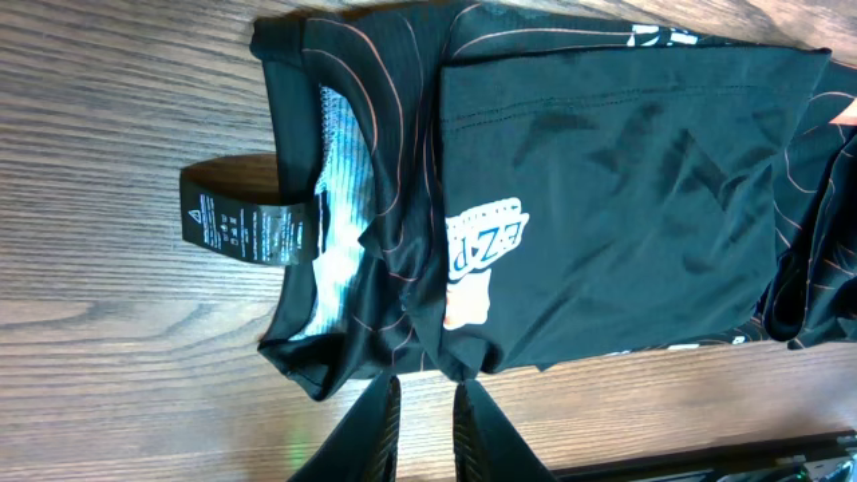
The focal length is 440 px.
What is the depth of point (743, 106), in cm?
18.4
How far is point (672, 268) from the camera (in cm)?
23.3
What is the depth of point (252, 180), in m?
0.158
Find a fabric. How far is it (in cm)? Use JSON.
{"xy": [620, 151], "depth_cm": 18.2}
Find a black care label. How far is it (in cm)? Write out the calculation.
Location: (265, 234)
Opposite edges: (182, 216), (323, 233)
Size in pixels = sqrt((323 - 182)**2 + (233 - 216)**2) = 142 px
Real size ~ 5.1 cm
Distance = focal length * real size / size in pixels = 440 * 5.1 / 142 = 15.8 cm
